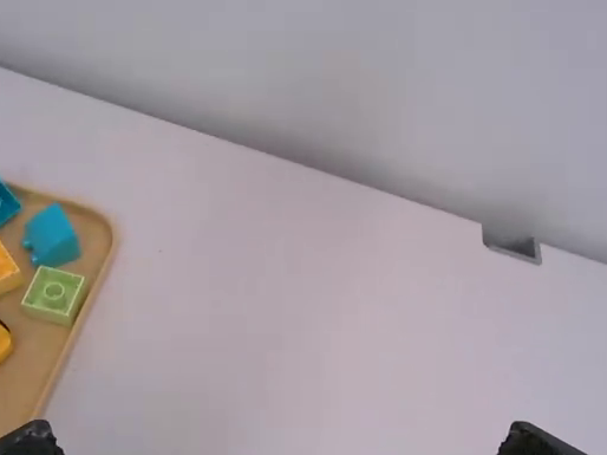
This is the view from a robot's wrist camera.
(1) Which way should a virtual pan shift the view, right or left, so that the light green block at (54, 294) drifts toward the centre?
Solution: left
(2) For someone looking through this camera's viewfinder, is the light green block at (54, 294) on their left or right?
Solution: left
